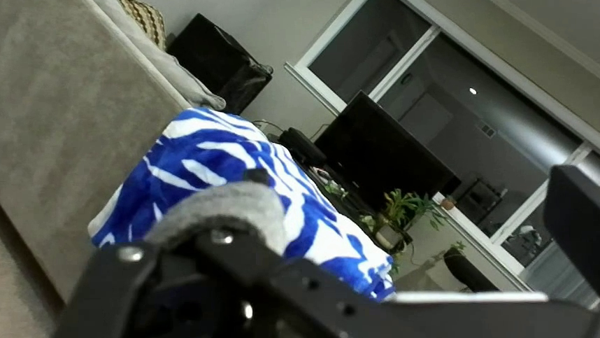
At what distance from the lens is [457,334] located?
0.09m

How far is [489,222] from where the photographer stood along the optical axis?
4068 millimetres

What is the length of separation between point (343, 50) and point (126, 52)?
134.52 inches

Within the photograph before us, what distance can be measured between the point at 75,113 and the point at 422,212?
9.151 feet

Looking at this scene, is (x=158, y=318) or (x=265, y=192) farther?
(x=265, y=192)

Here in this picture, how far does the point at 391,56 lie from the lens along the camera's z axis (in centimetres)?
441.1

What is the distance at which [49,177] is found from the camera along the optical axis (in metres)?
1.47

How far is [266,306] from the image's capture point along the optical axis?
3.70 inches

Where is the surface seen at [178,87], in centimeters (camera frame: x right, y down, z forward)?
(-30.9, -20.9, 131.2)

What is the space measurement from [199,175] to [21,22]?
0.82m

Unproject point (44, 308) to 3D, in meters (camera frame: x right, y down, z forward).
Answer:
(-0.740, 0.404, 1.545)

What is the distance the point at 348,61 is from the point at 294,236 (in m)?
3.63

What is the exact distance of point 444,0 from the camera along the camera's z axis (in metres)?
4.24

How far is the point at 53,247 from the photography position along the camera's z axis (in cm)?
148.1

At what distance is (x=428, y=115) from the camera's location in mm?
4312

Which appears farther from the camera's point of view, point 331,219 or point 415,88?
point 415,88

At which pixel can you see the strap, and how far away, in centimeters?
(233, 209), 12.7 centimeters

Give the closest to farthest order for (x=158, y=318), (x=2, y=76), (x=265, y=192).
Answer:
(x=158, y=318) < (x=265, y=192) < (x=2, y=76)

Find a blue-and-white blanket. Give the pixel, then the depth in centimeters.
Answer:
[201,163], 114.0 centimeters
